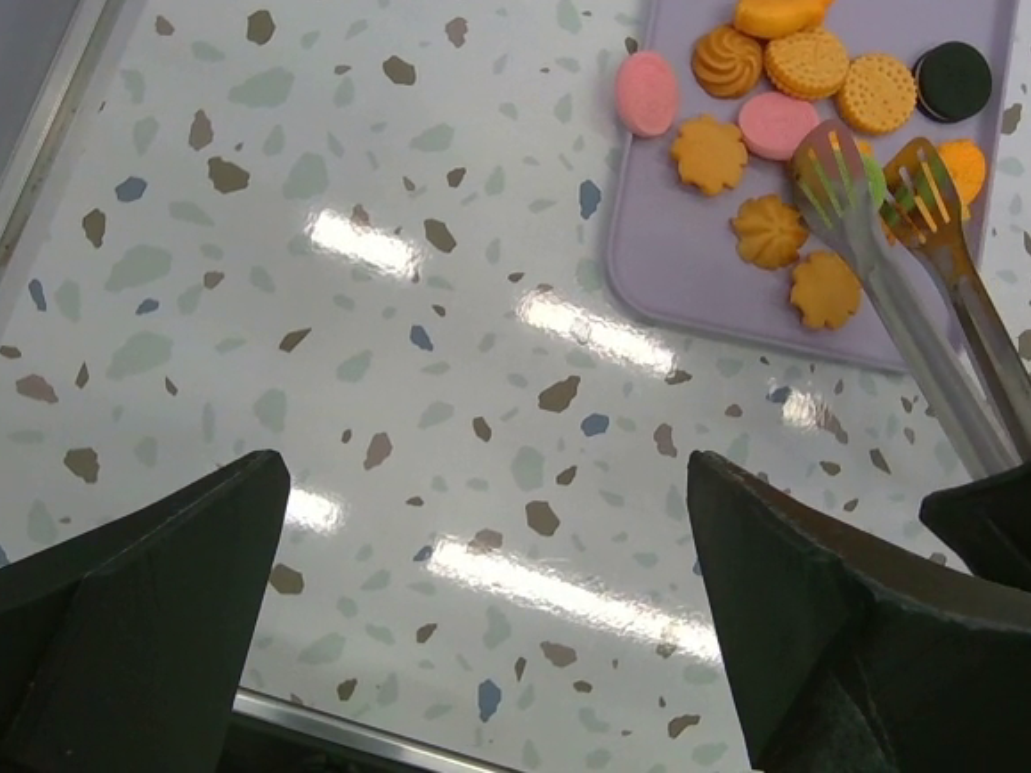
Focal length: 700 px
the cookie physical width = 4.7 centimetres
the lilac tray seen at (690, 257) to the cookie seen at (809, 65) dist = 12.5 centimetres
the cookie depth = 38.2 centimetres
